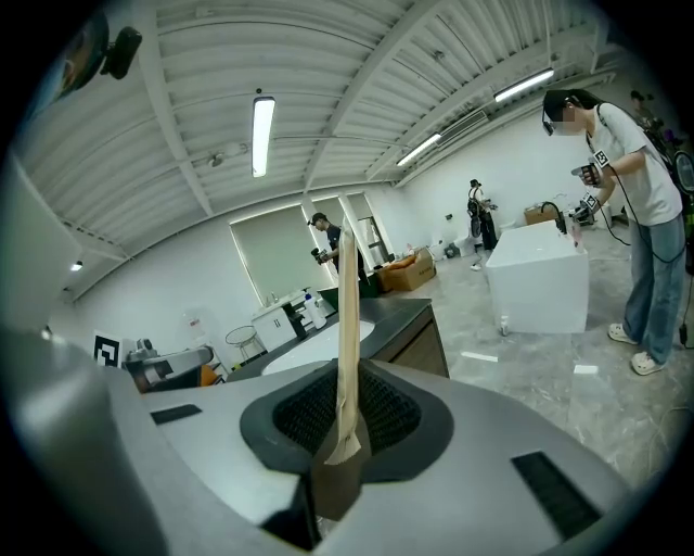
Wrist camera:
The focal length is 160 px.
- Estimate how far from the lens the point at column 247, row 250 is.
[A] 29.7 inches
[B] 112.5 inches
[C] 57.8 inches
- [B] 112.5 inches
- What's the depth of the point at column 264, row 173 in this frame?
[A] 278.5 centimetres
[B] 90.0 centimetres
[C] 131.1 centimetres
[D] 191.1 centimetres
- [D] 191.1 centimetres
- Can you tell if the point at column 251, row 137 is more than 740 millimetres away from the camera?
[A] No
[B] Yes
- [B] Yes
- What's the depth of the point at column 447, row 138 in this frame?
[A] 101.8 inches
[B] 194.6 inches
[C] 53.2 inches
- [A] 101.8 inches
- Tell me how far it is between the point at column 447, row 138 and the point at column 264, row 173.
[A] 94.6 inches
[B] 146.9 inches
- [B] 146.9 inches
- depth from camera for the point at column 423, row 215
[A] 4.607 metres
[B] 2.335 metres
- [A] 4.607 metres
